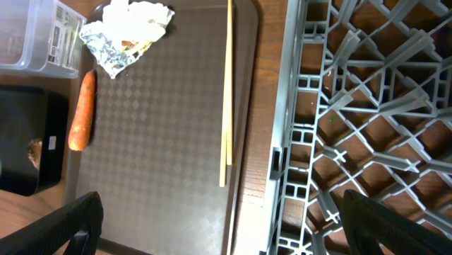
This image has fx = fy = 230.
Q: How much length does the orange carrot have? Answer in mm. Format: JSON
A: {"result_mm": 133}
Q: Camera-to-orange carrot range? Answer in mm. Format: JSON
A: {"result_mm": 370}
